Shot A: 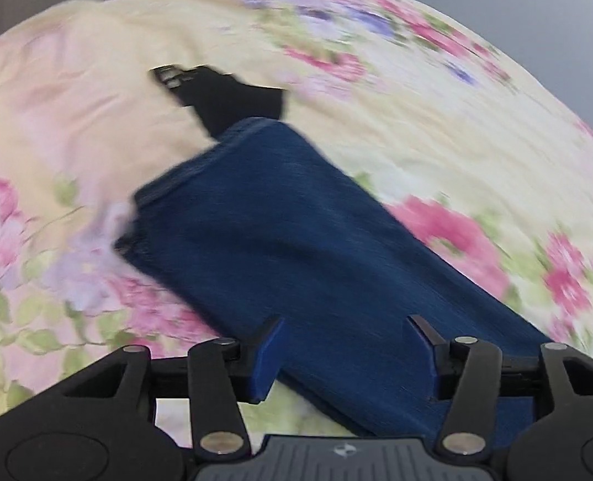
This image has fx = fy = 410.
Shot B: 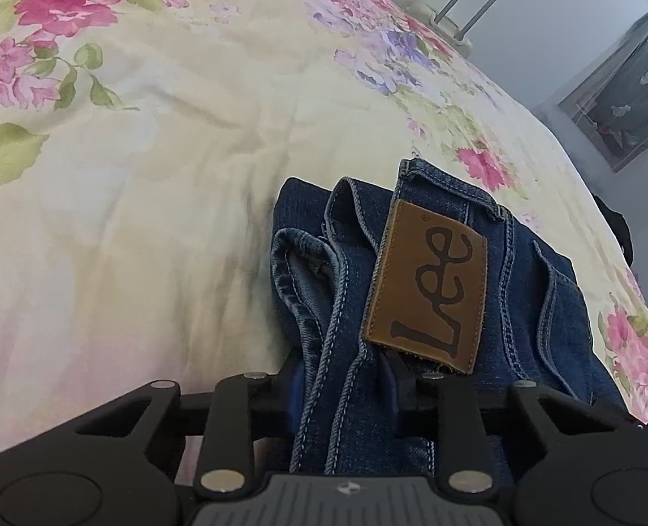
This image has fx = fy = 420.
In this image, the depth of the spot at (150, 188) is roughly 18 centimeters.
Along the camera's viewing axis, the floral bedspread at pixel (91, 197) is 16 centimeters out.
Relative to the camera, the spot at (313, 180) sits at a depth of 25 centimeters.
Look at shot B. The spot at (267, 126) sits 25 centimeters from the camera.
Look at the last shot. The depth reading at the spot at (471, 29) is 169 centimeters.
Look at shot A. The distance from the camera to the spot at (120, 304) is 24 centimeters.
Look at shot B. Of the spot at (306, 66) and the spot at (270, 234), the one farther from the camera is the spot at (306, 66).
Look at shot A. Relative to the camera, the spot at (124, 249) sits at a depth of 26 centimeters.
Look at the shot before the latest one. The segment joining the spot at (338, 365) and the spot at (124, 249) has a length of 16 centimeters.
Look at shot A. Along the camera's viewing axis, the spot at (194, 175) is 30 centimeters out.
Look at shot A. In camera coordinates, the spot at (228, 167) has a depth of 31 centimeters.
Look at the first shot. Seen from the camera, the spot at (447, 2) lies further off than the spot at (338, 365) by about 148 centimeters.
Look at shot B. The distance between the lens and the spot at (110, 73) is 20 centimeters.
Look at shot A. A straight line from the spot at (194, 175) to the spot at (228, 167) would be 3 centimeters long.
